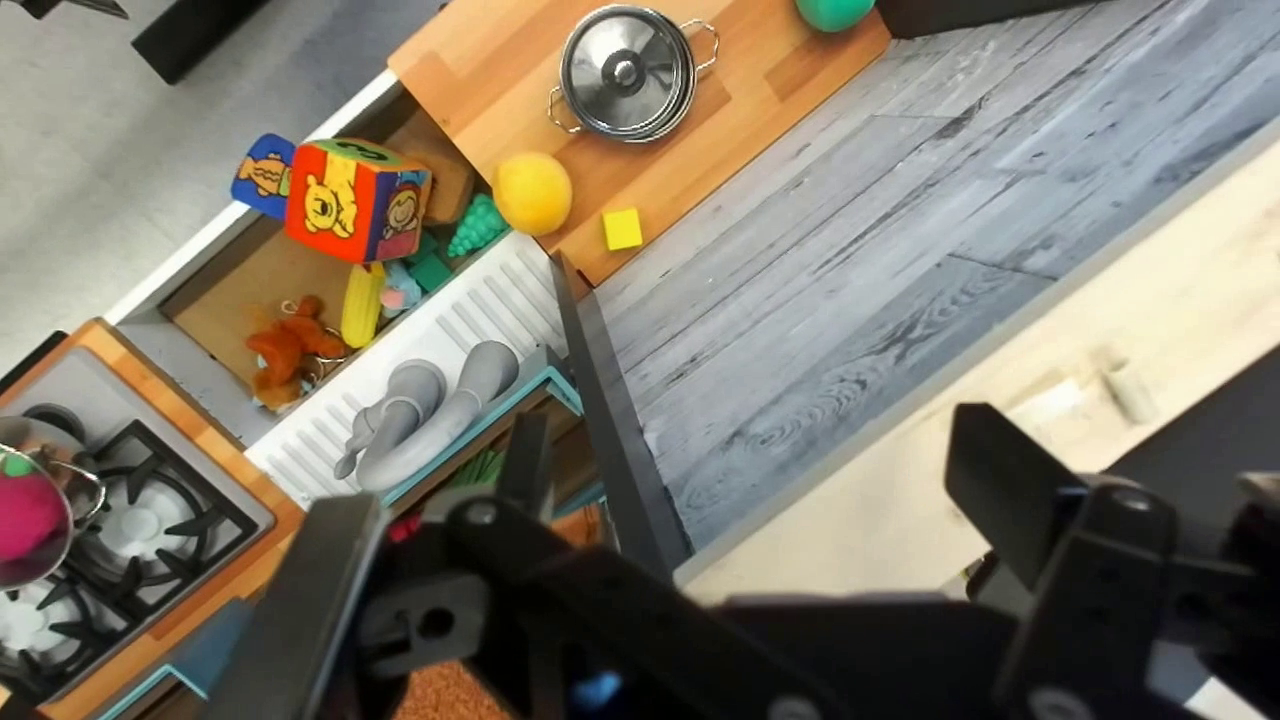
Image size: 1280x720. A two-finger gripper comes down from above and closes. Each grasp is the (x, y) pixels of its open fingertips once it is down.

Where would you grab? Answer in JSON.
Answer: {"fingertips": [[477, 180], [586, 204]]}

